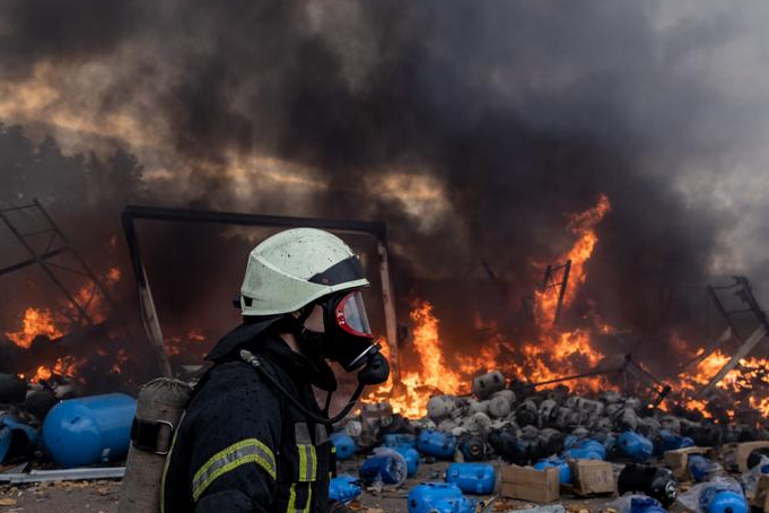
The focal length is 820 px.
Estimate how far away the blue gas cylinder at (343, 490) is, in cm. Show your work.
Edge pixels: (328, 488), (361, 488)
Real span ~ 30.4 cm
Span in pixels = 361 - 328 = 33 px
Depth = focal length * real span / span in pixels = 820 * 30.4 / 33 = 755.4 cm
